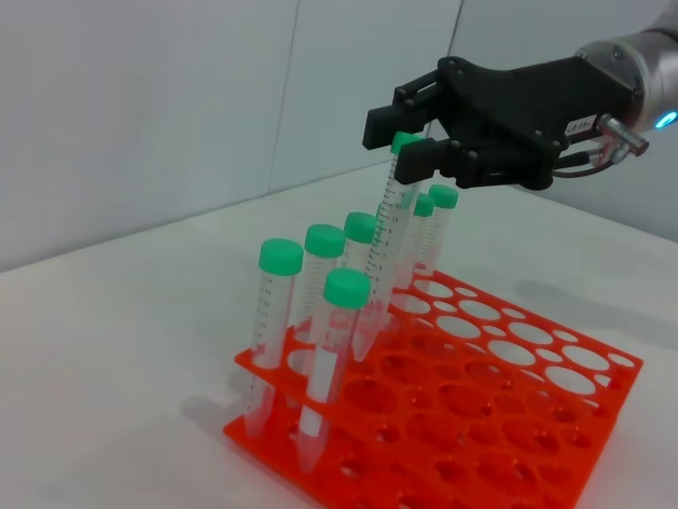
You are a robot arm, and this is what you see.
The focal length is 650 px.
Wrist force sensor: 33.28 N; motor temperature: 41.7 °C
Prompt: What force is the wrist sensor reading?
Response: The wrist force sensor reads 33.28 N.

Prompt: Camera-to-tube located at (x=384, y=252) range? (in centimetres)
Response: Approximately 35.8 cm.

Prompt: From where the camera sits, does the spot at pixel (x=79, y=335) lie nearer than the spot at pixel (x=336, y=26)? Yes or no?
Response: Yes.

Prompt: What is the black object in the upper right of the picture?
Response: It is a robot gripper.

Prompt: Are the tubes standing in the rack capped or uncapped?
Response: Capped

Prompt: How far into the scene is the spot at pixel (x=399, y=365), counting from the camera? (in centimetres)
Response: Approximately 36.4 cm.

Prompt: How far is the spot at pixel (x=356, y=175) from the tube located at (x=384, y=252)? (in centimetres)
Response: Approximately 50.6 cm.

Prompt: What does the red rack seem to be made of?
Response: It seems to be made of plastic.

